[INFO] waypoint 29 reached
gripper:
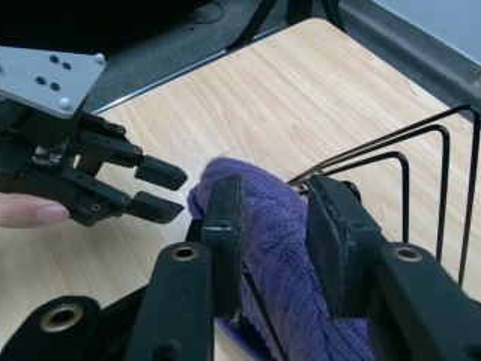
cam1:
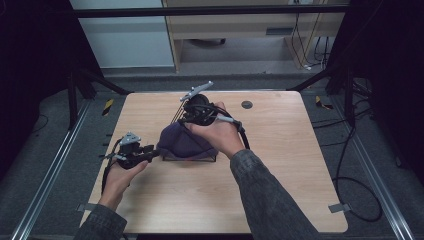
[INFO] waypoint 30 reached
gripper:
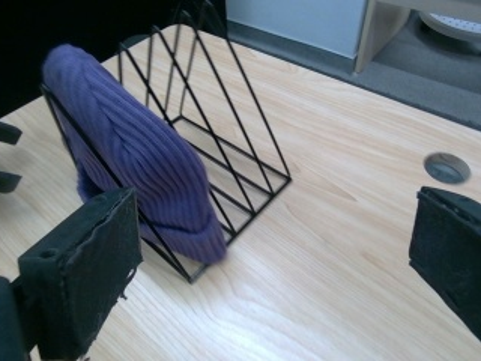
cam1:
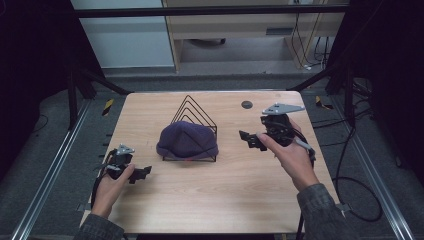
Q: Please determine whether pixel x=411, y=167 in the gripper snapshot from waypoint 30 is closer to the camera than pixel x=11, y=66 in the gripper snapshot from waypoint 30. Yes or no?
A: yes
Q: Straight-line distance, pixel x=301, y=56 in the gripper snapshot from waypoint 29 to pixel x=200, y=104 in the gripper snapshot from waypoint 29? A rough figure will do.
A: 7 inches
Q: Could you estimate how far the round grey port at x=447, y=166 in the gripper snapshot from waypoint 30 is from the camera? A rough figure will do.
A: 15 inches
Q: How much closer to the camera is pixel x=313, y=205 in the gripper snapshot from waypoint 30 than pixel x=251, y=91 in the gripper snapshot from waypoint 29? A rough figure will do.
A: 3 inches
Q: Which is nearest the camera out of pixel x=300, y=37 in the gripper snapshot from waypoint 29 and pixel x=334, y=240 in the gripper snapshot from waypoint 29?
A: pixel x=334, y=240 in the gripper snapshot from waypoint 29
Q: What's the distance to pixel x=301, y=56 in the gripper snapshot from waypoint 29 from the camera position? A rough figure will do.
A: 19 inches
